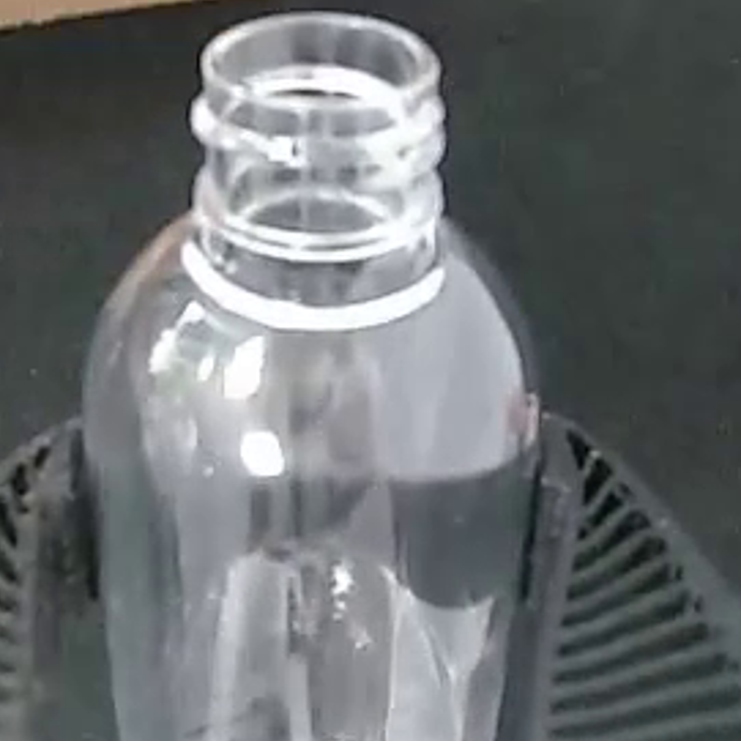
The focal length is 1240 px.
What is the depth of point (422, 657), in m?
0.119
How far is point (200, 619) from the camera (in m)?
0.117
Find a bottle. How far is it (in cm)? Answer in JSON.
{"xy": [313, 397], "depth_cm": 10.9}
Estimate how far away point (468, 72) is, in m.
0.270
